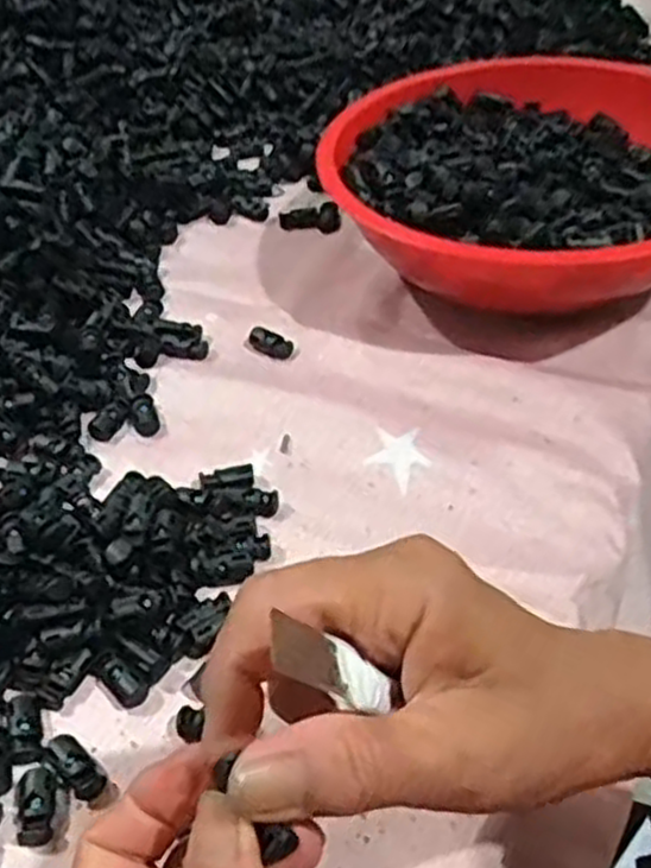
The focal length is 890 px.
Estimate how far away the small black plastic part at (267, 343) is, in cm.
52.8
